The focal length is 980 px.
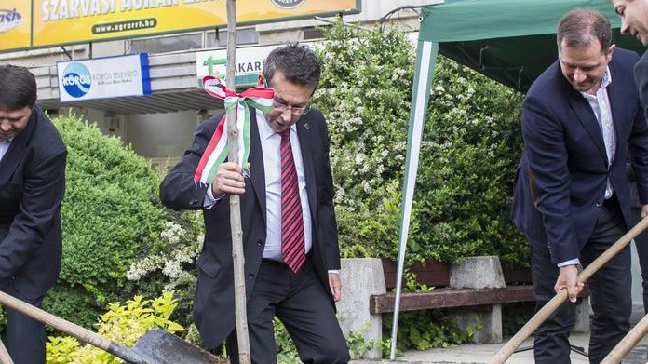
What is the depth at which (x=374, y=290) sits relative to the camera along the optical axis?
709 cm

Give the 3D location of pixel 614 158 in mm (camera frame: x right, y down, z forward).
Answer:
(1334, -108, 4590)

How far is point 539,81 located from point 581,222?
68 centimetres

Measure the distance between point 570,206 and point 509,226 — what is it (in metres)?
4.19

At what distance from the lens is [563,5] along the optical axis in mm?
6820

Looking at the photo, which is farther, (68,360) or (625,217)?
(68,360)

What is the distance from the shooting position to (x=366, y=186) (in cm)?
835

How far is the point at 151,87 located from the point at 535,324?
10.6 metres

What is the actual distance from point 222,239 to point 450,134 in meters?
4.93

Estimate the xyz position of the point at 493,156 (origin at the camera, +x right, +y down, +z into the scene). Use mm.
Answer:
(1470, -219, 8601)

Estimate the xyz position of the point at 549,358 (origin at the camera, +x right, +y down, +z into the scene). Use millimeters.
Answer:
(1030, 808, 4555)

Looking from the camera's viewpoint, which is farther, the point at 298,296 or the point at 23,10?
the point at 23,10

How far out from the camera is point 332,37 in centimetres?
963

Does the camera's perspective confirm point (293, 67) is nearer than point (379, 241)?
Yes

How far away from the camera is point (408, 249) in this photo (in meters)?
7.64

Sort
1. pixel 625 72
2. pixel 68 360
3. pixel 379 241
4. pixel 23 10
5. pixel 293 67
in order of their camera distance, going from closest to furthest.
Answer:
1. pixel 293 67
2. pixel 625 72
3. pixel 68 360
4. pixel 379 241
5. pixel 23 10

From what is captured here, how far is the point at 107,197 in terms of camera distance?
735 cm

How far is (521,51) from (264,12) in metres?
5.19

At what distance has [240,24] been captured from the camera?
13.5m

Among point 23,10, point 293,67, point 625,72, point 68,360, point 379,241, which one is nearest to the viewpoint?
point 293,67

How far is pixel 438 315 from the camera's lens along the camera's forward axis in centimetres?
794

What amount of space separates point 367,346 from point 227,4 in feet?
13.7

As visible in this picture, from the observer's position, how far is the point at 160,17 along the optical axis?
14.0 meters
